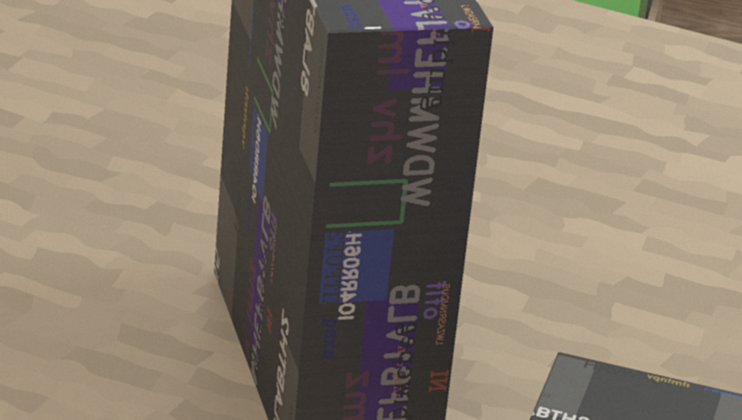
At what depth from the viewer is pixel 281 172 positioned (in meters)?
1.017

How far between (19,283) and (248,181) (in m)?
0.131

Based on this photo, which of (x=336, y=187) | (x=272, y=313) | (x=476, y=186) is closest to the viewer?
(x=336, y=187)

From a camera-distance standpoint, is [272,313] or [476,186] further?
[476,186]

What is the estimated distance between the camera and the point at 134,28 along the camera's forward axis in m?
1.366

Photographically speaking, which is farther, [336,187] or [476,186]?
[476,186]

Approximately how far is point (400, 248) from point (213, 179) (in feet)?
0.865

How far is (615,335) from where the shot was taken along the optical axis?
3.760ft

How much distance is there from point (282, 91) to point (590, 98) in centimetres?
36.6

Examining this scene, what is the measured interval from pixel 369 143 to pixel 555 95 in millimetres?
395

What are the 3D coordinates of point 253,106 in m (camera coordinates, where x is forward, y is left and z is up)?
(1.061, 0.049, 0.043)

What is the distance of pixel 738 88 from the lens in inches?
53.77

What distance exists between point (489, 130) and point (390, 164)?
1.114 feet

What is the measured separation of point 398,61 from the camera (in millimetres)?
944

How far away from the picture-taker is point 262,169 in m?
1.050

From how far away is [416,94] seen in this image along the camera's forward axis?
95.4 centimetres

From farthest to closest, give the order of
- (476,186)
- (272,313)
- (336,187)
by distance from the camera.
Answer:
1. (476,186)
2. (272,313)
3. (336,187)

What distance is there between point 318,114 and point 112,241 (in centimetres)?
25.3

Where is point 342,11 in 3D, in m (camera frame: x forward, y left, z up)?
(0.945, 0.010, 0.073)

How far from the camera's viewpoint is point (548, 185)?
4.129 feet

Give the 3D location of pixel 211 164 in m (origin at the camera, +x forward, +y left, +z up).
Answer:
(1.248, 0.078, 0.022)

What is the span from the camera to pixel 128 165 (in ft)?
4.066

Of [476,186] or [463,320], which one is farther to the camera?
[476,186]
